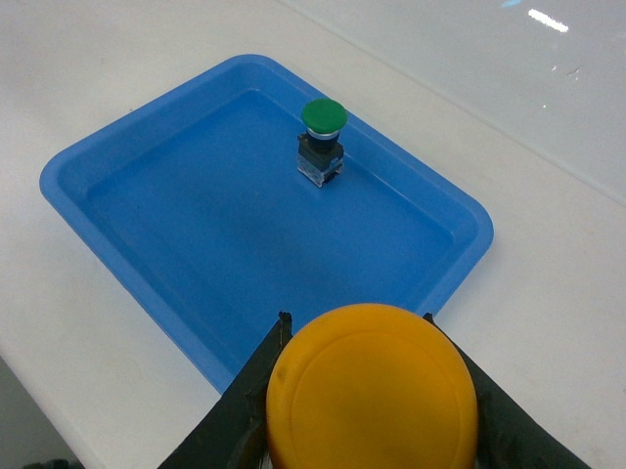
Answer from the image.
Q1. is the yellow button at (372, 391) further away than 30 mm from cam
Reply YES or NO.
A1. YES.

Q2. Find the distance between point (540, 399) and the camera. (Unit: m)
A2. 0.298 m from the camera.

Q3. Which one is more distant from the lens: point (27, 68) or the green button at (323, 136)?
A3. Point (27, 68) is further away.

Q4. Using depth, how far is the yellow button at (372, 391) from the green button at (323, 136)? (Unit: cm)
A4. It's about 27.7 cm.

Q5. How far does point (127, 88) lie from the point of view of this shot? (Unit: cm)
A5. 43.0 cm.

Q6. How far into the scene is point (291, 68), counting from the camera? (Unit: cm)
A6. I'd say 46.8 cm.

